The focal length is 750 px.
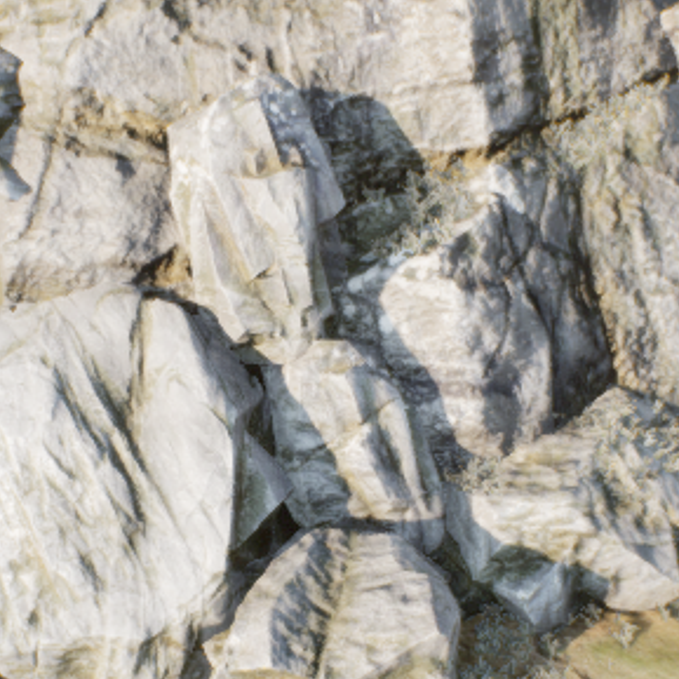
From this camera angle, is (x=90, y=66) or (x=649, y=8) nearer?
(x=90, y=66)

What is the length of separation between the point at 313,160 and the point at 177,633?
750cm

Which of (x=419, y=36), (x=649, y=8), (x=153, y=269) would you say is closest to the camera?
(x=153, y=269)

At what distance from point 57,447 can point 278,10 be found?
27.1ft

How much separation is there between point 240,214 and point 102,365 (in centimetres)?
325

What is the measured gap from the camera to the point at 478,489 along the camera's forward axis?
12.7 metres

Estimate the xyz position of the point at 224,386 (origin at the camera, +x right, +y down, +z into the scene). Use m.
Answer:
(-1.88, 0.79, 11.74)

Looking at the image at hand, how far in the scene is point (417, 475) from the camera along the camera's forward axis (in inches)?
490

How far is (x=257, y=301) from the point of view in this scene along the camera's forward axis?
12.2 metres

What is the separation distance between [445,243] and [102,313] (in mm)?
5804

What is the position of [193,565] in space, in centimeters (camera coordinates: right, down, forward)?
(-218, 335, 1055)

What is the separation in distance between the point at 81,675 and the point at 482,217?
9.87 metres

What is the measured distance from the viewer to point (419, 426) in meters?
12.8

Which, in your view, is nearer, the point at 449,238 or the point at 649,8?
the point at 449,238

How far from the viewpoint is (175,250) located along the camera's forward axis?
12655 mm

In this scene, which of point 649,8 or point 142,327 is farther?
point 649,8

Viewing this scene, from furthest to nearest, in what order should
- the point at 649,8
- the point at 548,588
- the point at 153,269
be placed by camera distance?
the point at 649,8, the point at 153,269, the point at 548,588

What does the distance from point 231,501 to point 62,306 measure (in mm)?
4480

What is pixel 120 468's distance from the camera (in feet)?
35.9

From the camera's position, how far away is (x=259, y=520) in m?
11.1

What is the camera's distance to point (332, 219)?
1295 centimetres

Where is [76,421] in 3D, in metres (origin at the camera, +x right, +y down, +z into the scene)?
(-4.10, 1.30, 11.09)

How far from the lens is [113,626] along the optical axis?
1018cm
